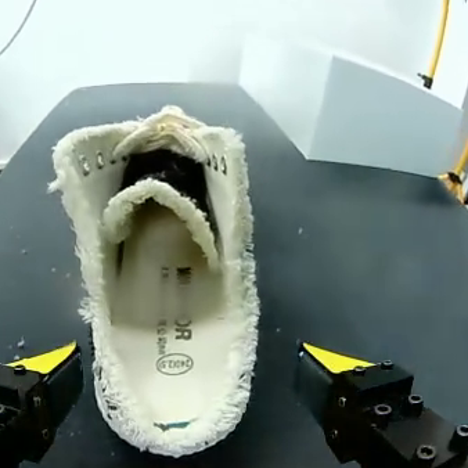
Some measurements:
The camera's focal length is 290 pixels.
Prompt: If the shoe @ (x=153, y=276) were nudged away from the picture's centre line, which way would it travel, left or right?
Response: Left

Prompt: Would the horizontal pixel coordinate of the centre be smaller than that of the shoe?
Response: No

